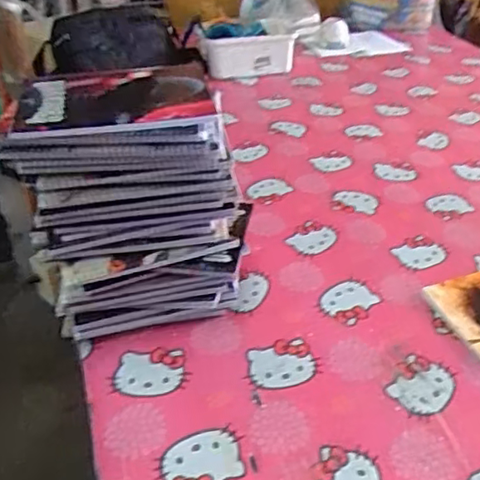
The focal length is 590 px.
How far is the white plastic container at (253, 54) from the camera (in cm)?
149.5
